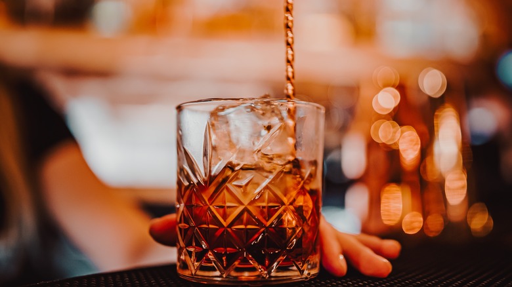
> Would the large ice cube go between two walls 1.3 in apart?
No.
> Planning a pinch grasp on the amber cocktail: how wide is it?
3 in.
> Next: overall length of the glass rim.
3 in.
